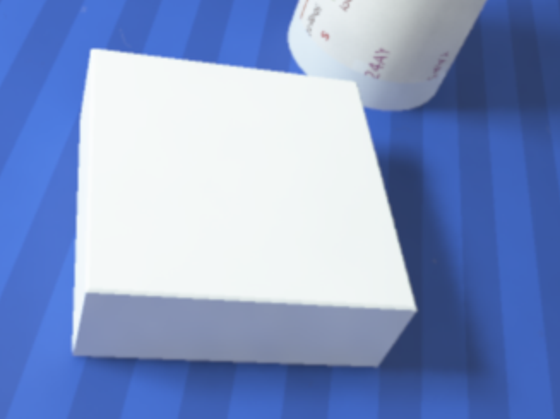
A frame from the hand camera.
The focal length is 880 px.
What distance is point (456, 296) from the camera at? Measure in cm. The camera is 30 cm from point (456, 296).
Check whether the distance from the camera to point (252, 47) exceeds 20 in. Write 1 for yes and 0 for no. 0
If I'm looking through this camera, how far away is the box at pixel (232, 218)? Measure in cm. Its depth is about 25 cm.
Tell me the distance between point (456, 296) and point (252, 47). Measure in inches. About 5 in.
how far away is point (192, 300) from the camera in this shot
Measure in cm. About 23 cm.
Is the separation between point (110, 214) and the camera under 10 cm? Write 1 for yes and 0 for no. 0
